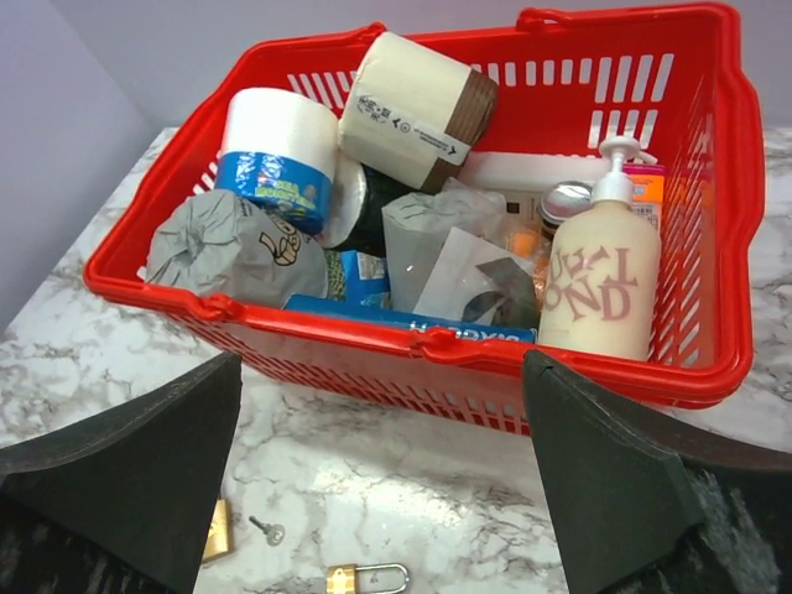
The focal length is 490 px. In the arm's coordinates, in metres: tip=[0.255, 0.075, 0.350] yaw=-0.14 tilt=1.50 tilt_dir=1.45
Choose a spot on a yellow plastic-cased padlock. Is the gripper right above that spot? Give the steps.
Yellow plastic-cased padlock: pixel (342, 576)
Where the gripper would land: (492, 544)
Gap right in the picture ≈ -0.133 m
Gap up in the picture ≈ -0.020 m
Picture right, in the arm's axes = (cos(yaw), sin(yaw)) = (cos(-0.14), sin(-0.14)) = (0.990, -0.140)
Picture up, in the arm's axes = (-sin(yaw), cos(yaw)) = (0.140, 0.990)
Move = gap right × picture right + gap up × picture up = -0.133 × (0.990, -0.140) + (-0.020) × (0.140, 0.990) = (-0.134, -0.001) m
Target = tip + move = (0.255, 0.075) + (-0.134, -0.001) = (0.121, 0.074) m
Distance to move = √((-0.134)² + (-0.001)²) = 0.134 m
Lined up (within 0.02 m)? 0.134 ≥ 0.02, so no
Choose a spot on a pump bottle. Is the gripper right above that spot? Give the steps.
Pump bottle: pixel (598, 309)
Where the gripper would land: (492, 544)
Gap right in the picture ≈ 0.103 m
Gap up in the picture ≈ 0.115 m
Picture right, in the arm's axes = (cos(yaw), sin(yaw)) = (cos(-0.14), sin(-0.14)) = (0.990, -0.140)
Picture up, in the arm's axes = (-sin(yaw), cos(yaw)) = (0.140, 0.990)
Move = gap right × picture right + gap up × picture up = 0.103 × (0.990, -0.140) + 0.115 × (0.140, 0.990) = (0.118, 0.099) m
Target = tip + move = (0.255, 0.075) + (0.118, 0.099) = (0.373, 0.174) m
Distance to move = √(0.118² + 0.099²) = 0.154 m
Lined up (within 0.02 m)? 0.154 ≥ 0.02, so no
